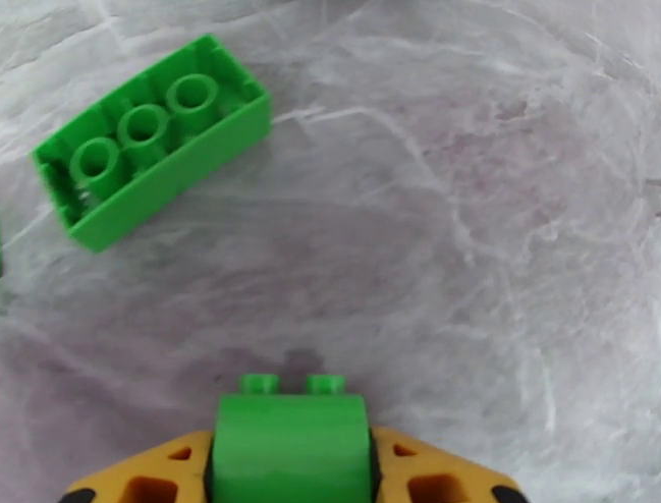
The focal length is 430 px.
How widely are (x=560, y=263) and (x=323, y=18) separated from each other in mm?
121

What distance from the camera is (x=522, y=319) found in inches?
4.69

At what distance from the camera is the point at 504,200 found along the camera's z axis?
0.129m

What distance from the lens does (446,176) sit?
0.129 m

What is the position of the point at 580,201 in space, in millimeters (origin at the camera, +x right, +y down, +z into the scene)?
(90, -17, 133)

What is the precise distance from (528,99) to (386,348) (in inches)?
4.22

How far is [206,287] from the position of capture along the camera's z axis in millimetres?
113

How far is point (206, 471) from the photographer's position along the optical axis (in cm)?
7.2

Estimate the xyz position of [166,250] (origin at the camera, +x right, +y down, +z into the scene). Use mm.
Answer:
(-46, 0, 114)

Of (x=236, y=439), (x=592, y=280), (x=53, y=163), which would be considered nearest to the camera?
(x=236, y=439)

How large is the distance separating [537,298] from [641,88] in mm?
139

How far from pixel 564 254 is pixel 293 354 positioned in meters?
0.093

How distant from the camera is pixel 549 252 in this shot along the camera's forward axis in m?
0.126

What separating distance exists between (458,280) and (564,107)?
0.090 m

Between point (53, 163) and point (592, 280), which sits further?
point (592, 280)

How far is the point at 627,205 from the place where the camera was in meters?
0.135

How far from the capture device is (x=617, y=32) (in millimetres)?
168

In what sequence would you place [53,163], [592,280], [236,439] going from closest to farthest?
[236,439] → [53,163] → [592,280]

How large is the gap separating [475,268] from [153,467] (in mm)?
100

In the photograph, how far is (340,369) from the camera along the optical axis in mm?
111

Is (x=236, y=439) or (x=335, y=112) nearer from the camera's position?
(x=236, y=439)

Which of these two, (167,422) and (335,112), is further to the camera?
(335,112)

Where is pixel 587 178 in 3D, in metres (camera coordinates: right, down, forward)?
(0.097, -0.026, 0.136)
